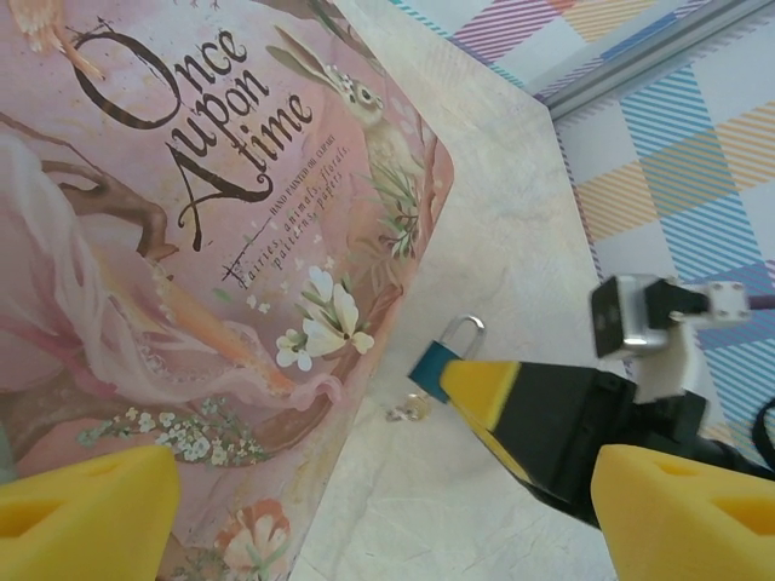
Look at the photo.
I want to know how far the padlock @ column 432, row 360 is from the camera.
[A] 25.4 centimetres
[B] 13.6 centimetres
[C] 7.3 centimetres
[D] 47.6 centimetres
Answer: A
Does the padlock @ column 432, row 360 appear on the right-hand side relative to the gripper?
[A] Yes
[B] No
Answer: A
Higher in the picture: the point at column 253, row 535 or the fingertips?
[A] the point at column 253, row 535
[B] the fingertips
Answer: B
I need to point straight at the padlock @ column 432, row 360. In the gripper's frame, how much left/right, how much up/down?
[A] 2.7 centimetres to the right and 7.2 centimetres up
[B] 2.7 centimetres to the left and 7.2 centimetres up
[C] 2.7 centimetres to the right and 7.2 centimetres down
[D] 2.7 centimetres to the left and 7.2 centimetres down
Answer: C
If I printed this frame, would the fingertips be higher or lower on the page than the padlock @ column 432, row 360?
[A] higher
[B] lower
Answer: B
